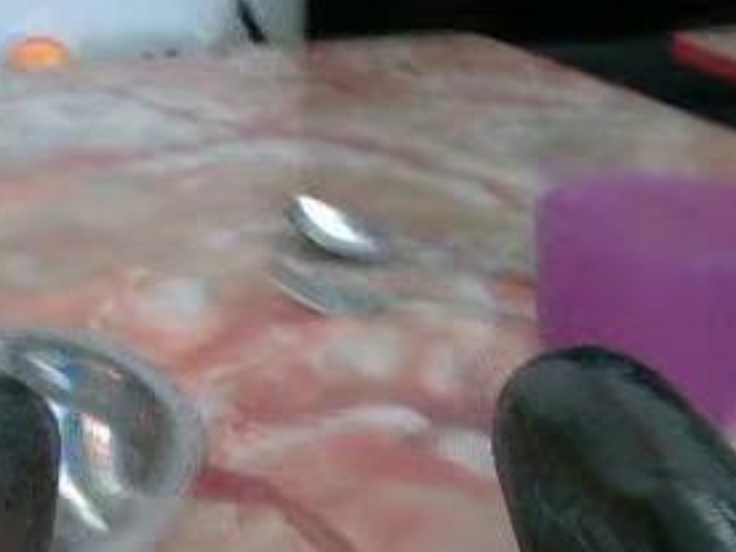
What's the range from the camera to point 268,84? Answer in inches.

35.1

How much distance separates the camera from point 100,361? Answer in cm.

30.7

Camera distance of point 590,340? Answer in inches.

12.5

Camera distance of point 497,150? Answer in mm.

706

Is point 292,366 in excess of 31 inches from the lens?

No

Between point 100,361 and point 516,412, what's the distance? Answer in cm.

22.5

